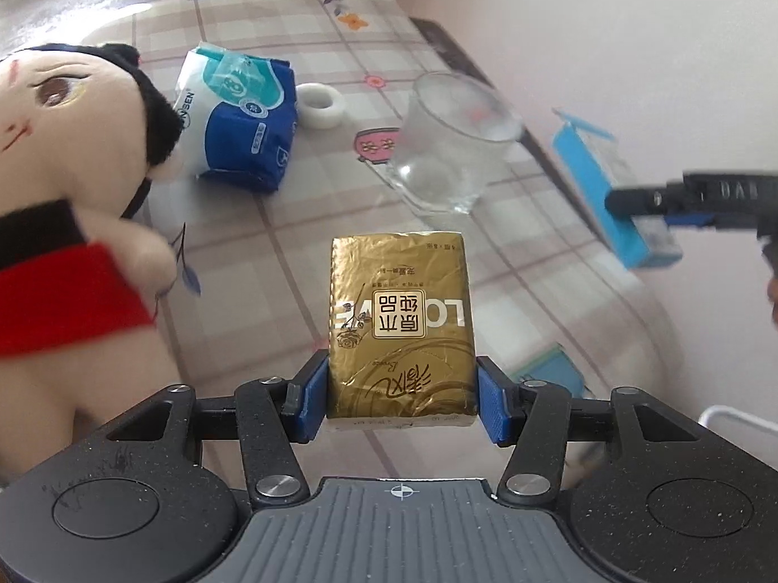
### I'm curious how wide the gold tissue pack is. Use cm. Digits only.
4.2

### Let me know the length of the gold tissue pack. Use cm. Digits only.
5.9

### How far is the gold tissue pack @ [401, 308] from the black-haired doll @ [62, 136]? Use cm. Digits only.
14.8

